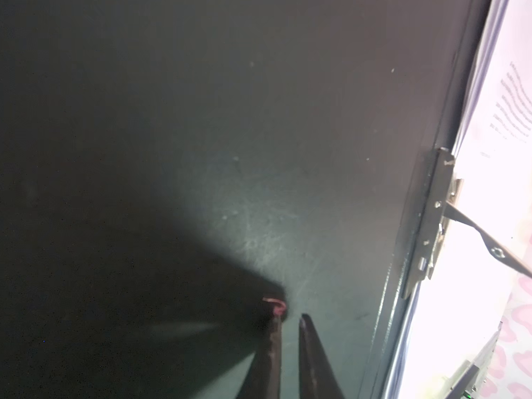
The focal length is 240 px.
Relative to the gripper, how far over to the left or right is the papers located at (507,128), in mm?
right 190

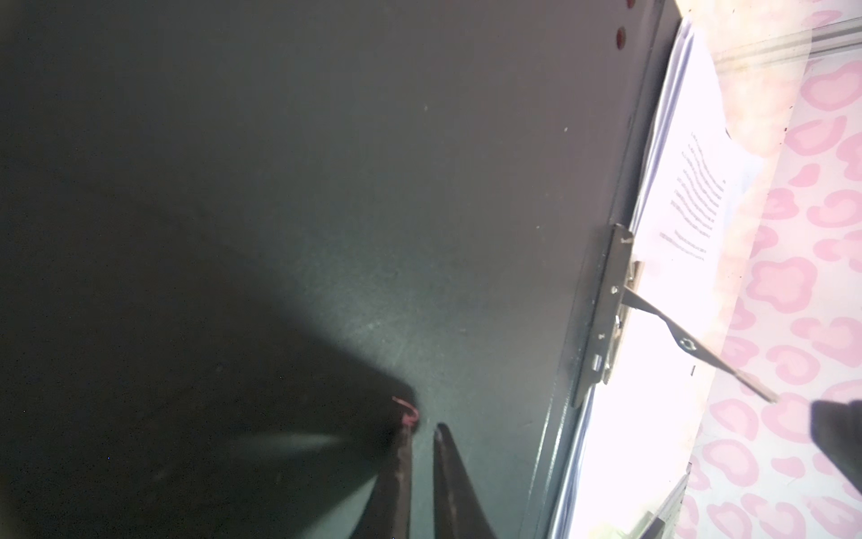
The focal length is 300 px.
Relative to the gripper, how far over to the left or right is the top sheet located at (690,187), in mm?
right 188

